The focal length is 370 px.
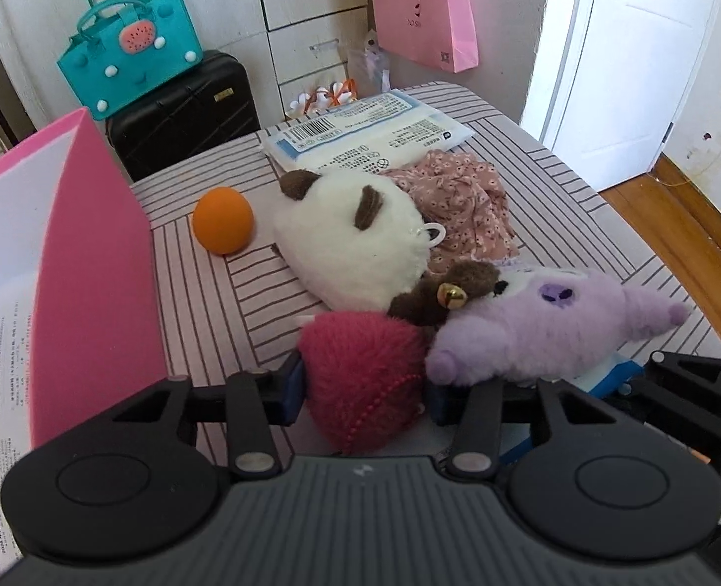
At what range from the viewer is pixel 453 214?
0.614ft

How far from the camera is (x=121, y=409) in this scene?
7.5 centimetres

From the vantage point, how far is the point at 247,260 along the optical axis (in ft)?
0.751

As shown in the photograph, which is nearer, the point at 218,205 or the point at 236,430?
the point at 236,430

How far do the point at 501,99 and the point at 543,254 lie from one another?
2.188 feet

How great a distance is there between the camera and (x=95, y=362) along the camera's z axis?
0.115m

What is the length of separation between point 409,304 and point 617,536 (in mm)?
110

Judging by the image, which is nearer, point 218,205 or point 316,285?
point 316,285

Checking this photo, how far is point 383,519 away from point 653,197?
164.2 cm

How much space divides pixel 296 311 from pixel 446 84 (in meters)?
0.300

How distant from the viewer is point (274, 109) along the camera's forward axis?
1.059 meters

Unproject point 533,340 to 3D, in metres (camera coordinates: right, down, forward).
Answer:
(0.055, 0.016, 0.108)

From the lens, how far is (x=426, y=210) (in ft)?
0.626

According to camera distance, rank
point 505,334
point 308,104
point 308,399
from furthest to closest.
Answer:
point 308,104, point 308,399, point 505,334

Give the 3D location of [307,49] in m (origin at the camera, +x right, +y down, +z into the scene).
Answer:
(-0.164, -0.739, 0.944)

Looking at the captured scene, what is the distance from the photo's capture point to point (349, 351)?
129 millimetres

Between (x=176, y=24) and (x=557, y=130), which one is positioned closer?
(x=176, y=24)

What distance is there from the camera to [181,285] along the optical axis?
0.725ft

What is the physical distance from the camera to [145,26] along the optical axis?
497mm

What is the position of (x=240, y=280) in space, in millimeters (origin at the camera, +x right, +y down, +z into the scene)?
(-74, -7, 221)

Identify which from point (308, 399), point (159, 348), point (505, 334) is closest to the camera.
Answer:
point (505, 334)

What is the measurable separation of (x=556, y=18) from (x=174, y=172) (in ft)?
2.338

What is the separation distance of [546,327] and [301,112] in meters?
1.144
